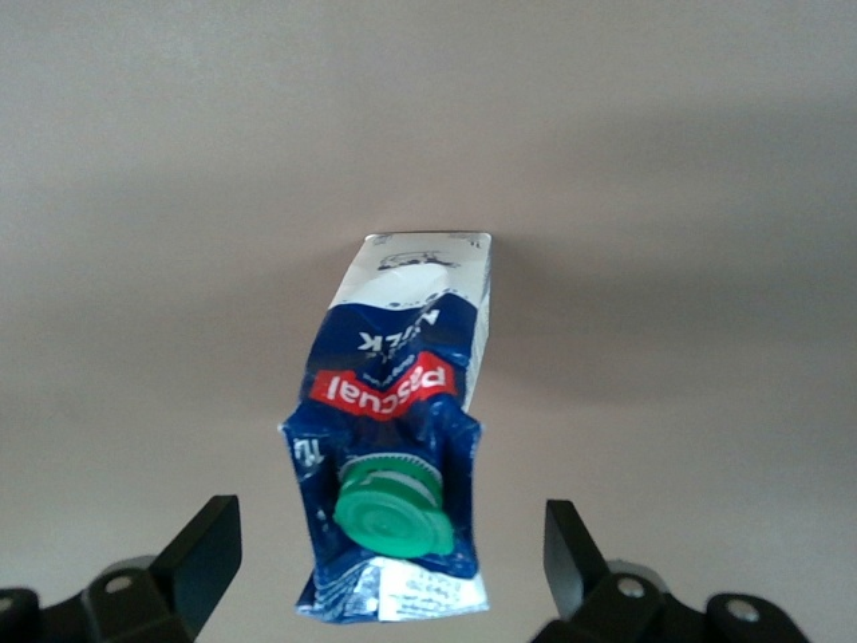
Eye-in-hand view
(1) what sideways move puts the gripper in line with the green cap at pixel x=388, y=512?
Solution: 1 mm to the left.
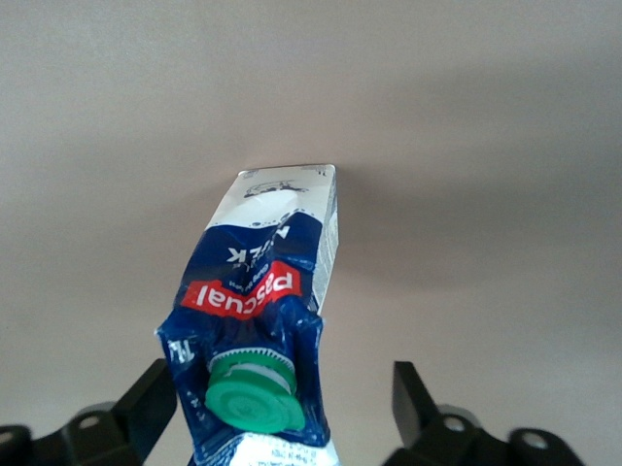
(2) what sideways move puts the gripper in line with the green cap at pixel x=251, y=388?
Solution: 9 mm to the left.
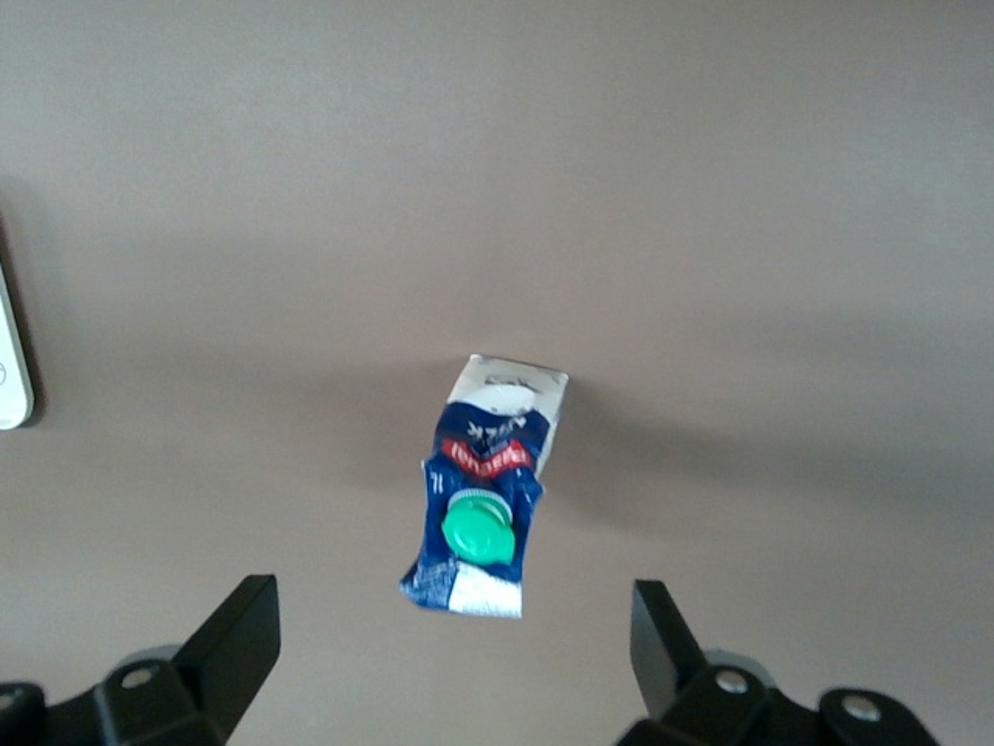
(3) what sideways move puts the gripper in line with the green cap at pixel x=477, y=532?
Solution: 1 mm to the right.
